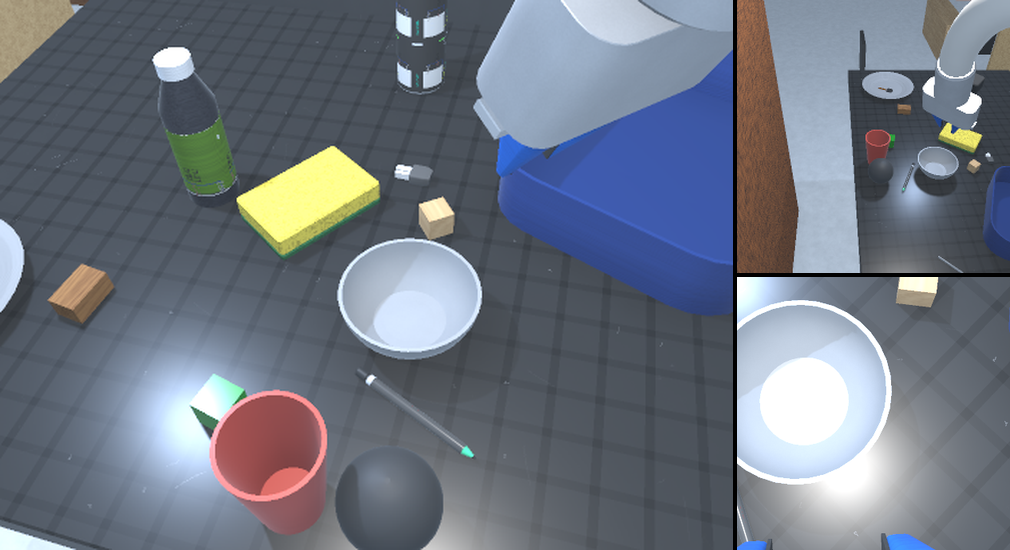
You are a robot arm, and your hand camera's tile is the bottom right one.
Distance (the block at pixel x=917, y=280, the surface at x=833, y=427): 10.8cm
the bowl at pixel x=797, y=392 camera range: 31.6cm
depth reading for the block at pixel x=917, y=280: 31.0cm
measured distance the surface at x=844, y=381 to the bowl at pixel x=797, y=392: 3.1cm
